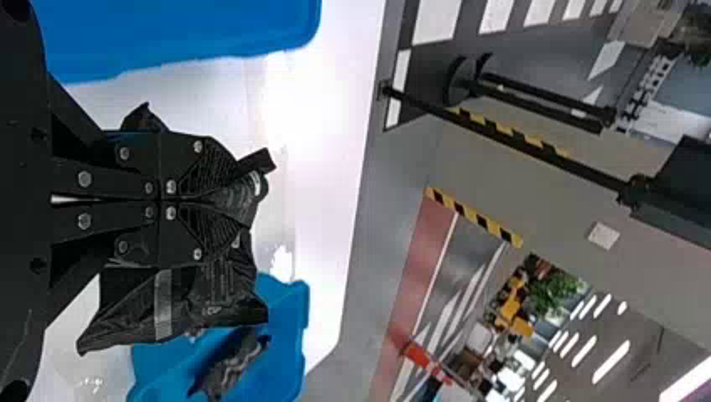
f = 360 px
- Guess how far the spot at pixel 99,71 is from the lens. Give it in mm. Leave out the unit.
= 209
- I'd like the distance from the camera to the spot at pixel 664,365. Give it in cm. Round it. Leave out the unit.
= 449
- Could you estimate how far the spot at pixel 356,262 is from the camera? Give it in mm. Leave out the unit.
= 2571
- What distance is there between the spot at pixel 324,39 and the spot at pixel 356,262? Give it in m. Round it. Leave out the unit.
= 2.24
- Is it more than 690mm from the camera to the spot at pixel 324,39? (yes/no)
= No.
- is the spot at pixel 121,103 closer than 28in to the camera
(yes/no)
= Yes.
